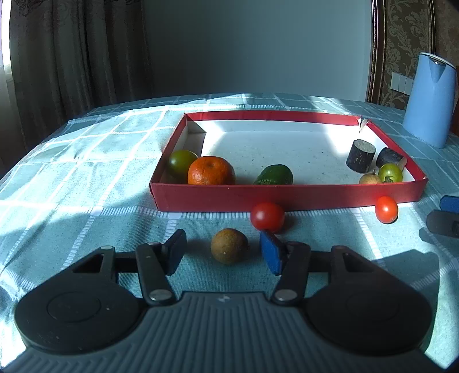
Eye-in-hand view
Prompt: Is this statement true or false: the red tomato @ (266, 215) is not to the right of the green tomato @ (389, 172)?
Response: true

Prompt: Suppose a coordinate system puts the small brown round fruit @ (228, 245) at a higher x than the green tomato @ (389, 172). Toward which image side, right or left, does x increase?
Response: left

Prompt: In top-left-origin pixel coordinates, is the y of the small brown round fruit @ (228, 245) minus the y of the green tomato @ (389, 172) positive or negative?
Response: positive

